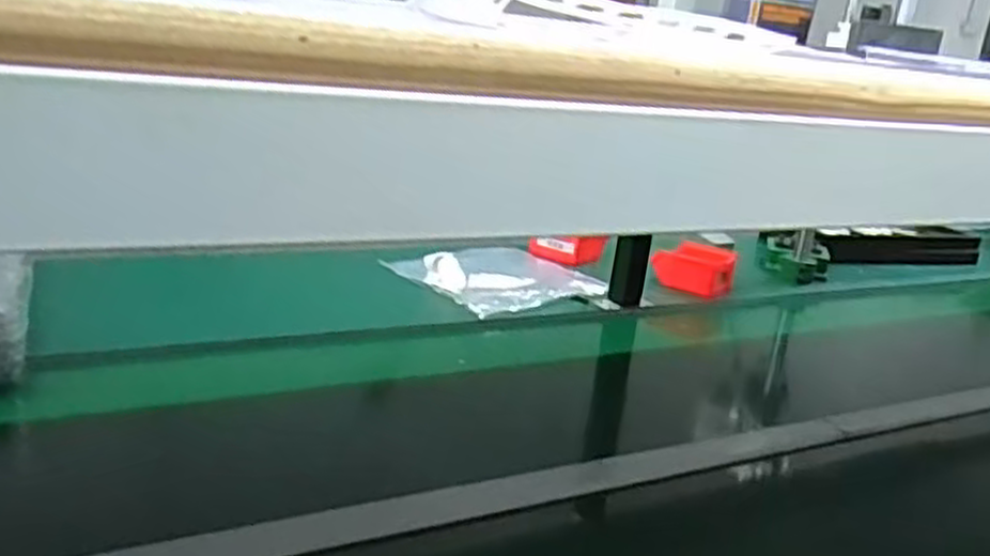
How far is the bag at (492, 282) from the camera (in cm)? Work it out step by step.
Endpoints: (378, 261), (606, 291)
True size ≈ 40.6 cm
Apparent size = √((606 − 378)² + (291 − 261)²) = 230 px
Focal length ≈ 850 px
Depth = focal length × true size ÷ apparent size = 850 × 40.6 ÷ 230 = 150.0 cm
